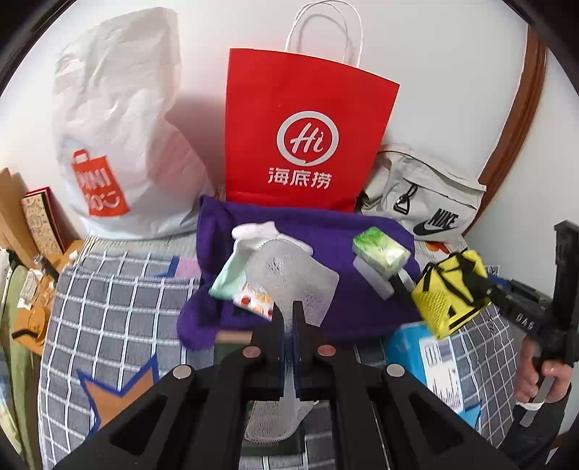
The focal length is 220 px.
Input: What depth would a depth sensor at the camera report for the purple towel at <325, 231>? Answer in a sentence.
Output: Its depth is about 380 mm.
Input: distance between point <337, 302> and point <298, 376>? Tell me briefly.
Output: 240 mm or so.
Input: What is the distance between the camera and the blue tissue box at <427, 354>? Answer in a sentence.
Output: I'd say 205 mm.
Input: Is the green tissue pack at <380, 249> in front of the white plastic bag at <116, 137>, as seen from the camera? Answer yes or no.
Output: No.
